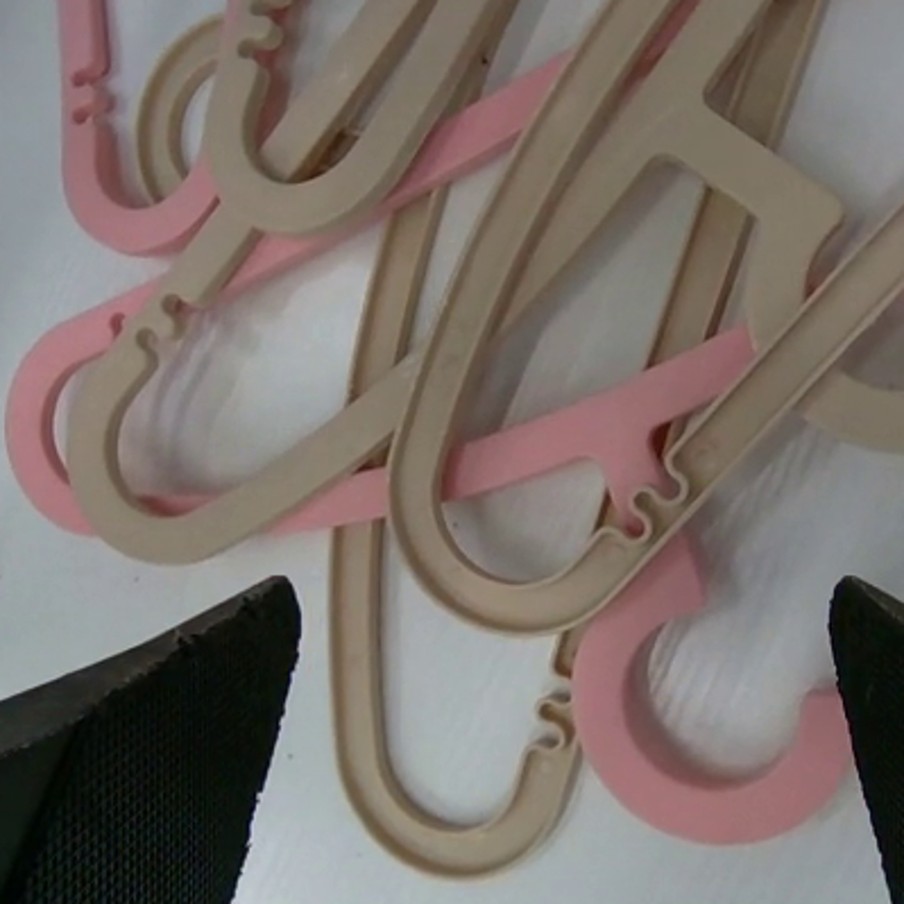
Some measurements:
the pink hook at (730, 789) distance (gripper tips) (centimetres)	12.4
